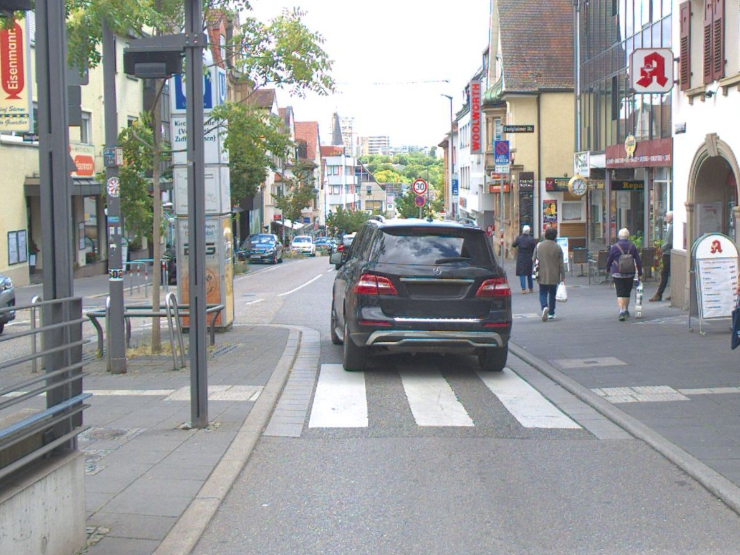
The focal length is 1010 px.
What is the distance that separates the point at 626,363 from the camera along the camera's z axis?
12171mm

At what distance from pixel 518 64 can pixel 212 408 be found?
127 feet

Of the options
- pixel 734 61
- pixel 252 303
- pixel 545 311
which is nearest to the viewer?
pixel 734 61

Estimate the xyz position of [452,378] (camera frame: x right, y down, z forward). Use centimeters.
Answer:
(92, 108, 1124)

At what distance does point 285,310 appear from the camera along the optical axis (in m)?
21.7

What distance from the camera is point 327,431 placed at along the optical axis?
8303mm

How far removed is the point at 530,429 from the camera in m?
8.29

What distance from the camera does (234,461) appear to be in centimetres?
707

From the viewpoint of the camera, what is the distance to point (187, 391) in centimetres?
1016

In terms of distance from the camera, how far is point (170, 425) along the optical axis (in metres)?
8.26

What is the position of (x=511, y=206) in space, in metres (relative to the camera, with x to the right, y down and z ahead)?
(6.64, -3.16, 46.92)

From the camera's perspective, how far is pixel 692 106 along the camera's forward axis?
1776 cm

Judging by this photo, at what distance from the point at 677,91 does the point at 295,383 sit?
1123 centimetres

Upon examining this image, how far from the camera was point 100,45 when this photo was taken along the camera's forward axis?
11409 mm

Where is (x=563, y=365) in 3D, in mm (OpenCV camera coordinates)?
(2370, 1033, 12256)

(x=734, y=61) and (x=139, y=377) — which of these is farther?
(x=734, y=61)

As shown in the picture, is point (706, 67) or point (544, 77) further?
point (544, 77)

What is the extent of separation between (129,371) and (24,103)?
17.9m

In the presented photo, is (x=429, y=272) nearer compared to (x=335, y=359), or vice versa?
(x=429, y=272)

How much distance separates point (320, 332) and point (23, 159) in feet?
54.0

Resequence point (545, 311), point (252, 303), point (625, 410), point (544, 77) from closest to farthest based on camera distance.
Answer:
point (625, 410) < point (545, 311) < point (252, 303) < point (544, 77)

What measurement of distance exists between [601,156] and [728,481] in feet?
108

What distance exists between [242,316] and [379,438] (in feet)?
39.5
